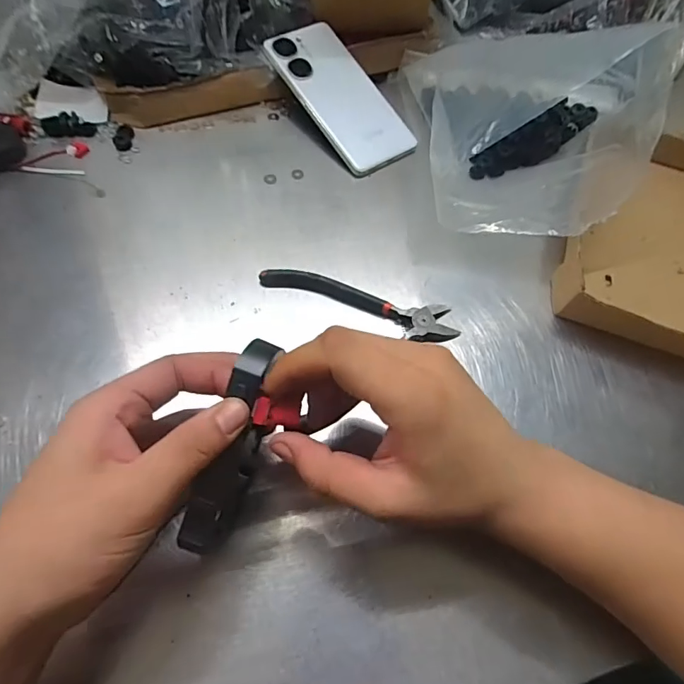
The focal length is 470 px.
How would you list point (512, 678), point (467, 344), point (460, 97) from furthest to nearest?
point (460, 97) → point (467, 344) → point (512, 678)

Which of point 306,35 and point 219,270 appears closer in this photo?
point 219,270

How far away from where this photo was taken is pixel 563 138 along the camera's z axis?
1.494ft

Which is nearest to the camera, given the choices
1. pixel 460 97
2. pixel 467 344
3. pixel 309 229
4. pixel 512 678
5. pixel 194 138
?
pixel 512 678

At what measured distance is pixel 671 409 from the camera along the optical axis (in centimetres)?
33.0

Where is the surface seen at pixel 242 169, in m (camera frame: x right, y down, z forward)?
(-0.090, -0.155, 0.422)

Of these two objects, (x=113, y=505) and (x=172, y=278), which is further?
(x=172, y=278)

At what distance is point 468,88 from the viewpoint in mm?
495

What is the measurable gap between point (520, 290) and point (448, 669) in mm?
264

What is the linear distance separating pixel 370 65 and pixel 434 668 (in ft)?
1.746

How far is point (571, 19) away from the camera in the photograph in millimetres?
502

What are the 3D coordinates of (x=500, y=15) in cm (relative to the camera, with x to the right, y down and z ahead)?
(18.5, -38.1, 54.7)

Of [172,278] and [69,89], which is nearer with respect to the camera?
[172,278]

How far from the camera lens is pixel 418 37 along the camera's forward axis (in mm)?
502

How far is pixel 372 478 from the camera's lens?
0.213 meters

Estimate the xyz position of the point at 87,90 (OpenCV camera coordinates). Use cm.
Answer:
(-24.6, -24.3, 45.3)

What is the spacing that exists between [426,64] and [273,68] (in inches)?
6.37

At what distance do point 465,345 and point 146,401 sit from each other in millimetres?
224

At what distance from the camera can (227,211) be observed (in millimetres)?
400

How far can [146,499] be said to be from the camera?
7.40 inches

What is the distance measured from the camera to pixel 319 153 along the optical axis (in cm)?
43.7

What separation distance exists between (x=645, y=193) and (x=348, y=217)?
283 mm

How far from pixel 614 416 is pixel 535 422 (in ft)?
0.190
